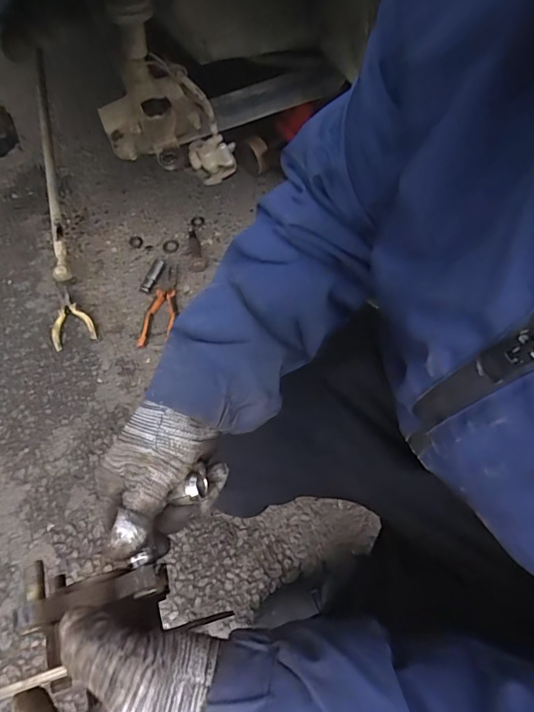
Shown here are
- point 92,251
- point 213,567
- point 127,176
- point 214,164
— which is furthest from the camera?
point 127,176

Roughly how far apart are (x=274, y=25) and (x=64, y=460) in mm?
872

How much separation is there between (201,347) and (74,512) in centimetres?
55.6

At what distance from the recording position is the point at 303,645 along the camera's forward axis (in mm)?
239

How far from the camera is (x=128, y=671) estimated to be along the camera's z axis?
20.1 centimetres

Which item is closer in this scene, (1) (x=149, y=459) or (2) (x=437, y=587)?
(1) (x=149, y=459)

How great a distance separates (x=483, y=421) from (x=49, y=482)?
2.452ft

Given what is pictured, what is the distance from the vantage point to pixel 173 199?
102.6 cm

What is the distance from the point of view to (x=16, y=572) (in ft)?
2.205

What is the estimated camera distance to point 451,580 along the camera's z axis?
358 mm

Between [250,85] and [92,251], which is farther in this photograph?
[92,251]

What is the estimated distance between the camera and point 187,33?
686 millimetres

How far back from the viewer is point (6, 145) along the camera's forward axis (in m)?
0.725

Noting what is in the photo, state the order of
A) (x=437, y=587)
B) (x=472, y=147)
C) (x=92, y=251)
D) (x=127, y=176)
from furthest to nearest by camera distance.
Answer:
(x=127, y=176) > (x=92, y=251) > (x=437, y=587) > (x=472, y=147)

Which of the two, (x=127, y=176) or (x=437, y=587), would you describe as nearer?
(x=437, y=587)

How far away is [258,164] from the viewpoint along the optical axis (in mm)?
1038

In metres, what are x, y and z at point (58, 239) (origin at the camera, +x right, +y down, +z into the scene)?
(-0.440, -0.247, 0.861)

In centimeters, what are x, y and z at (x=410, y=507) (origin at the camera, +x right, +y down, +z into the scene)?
(12.1, 13.0, 40.2)

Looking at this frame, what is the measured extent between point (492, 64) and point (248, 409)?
245mm

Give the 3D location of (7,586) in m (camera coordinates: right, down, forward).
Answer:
(-0.413, 0.362, 0.662)

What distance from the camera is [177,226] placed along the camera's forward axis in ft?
3.236

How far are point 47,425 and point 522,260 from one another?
0.800m

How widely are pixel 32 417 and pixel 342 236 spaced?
69.1 cm
